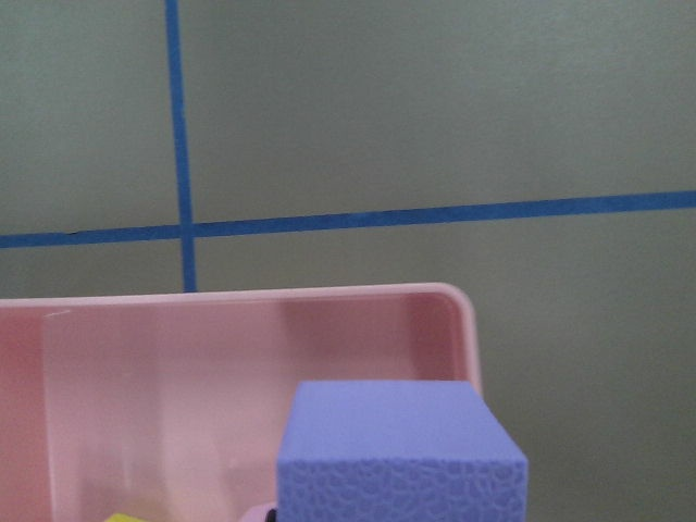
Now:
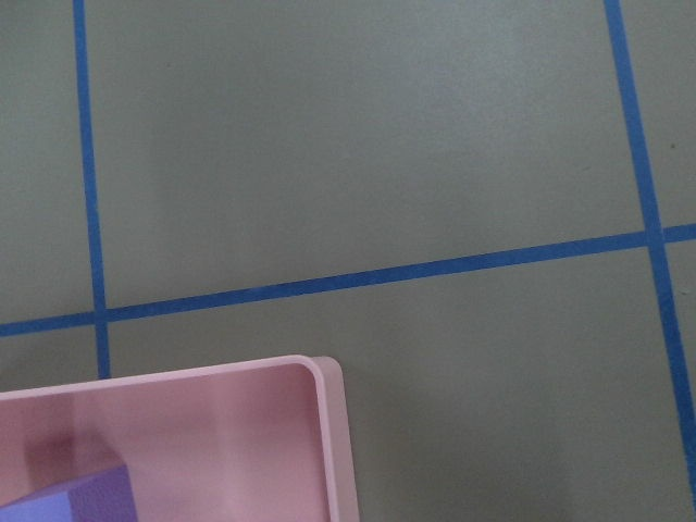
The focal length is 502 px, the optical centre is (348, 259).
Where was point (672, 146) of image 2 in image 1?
out of view
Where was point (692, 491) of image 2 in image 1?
out of view
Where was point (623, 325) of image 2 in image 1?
out of view
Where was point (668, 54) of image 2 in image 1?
out of view
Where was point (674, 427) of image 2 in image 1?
out of view
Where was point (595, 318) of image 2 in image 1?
out of view
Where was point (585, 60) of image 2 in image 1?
out of view
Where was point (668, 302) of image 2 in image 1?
out of view
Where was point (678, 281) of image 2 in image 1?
out of view
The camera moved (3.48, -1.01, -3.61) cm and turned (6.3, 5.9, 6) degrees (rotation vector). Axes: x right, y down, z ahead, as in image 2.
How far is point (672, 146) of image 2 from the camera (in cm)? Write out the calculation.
Same point in image 1: out of view, so can't triangulate
Depth: about 33.0 cm
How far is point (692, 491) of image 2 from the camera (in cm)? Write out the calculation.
Same point in image 1: out of view, so can't triangulate
Depth: about 30.9 cm
